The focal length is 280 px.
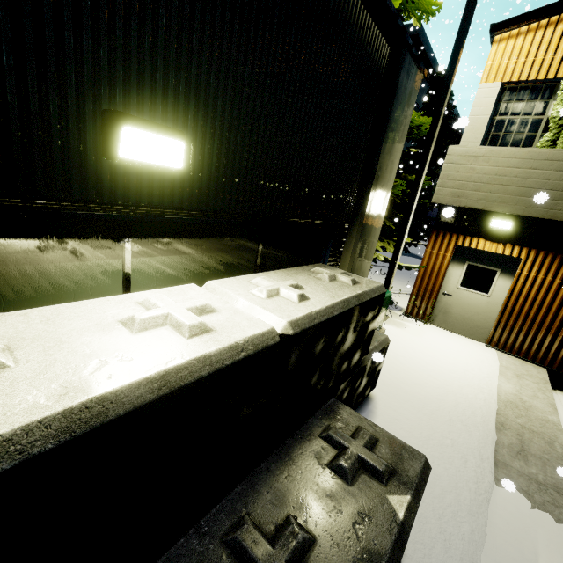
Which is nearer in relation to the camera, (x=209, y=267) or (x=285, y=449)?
(x=285, y=449)

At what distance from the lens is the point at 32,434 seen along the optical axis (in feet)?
2.85

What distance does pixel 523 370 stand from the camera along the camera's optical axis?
6742mm

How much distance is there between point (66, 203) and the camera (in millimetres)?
1694

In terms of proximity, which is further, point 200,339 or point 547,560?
point 547,560

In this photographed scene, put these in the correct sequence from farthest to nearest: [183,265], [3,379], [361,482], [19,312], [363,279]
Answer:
[363,279] → [183,265] → [361,482] → [19,312] → [3,379]

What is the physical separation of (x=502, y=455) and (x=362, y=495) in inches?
142

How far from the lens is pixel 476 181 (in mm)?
7316

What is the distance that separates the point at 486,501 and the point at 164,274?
4.33 meters

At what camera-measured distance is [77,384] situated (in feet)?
3.44

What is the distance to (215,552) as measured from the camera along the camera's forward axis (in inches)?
57.1

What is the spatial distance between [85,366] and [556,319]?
9.44 meters

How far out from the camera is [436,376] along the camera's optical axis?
5.58 meters

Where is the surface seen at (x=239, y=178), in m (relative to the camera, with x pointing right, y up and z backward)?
(-0.39, 0.97, -2.64)

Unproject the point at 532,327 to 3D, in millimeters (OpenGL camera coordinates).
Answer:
(6378, -1173, -7148)

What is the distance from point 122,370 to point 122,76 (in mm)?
1730

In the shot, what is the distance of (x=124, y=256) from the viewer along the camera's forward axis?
2.16 meters

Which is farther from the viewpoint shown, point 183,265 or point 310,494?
point 183,265

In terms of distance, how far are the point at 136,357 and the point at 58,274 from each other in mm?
1121

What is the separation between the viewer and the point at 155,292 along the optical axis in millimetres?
1967

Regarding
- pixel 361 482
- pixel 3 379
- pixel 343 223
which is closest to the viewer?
pixel 3 379

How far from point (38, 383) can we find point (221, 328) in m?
0.82

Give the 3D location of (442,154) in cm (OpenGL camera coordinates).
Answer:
(1217, 958, -2122)
